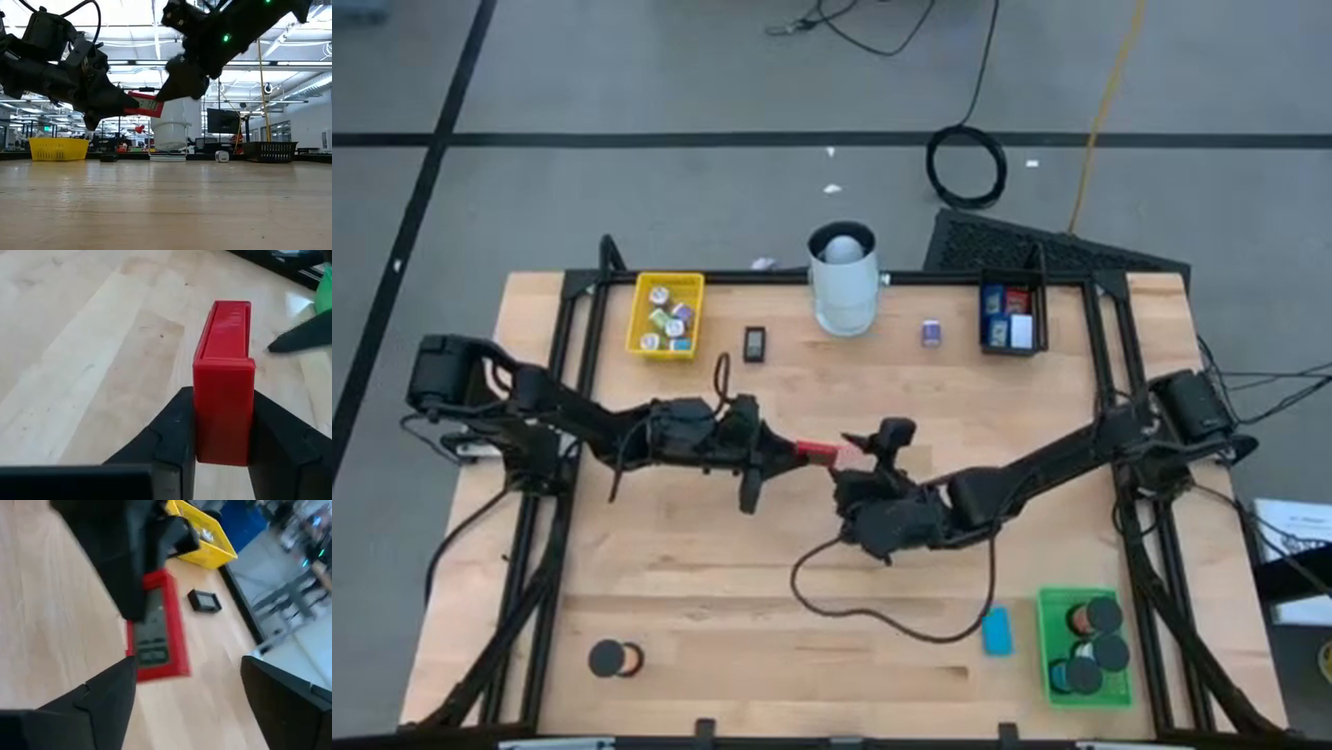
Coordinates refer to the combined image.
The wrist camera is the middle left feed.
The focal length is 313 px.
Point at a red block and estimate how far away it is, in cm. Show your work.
Position in the image: (225, 376)
Endpoints: (194, 383), (253, 383)
Size in the image = 253 - 194 = 59 px
True size ~ 1.4 cm
Depth = focal length * true size / size in the image = 313 * 1.4 / 59 = 7.4 cm
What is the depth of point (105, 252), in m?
0.37
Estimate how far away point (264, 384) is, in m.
0.29
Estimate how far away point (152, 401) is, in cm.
22.5
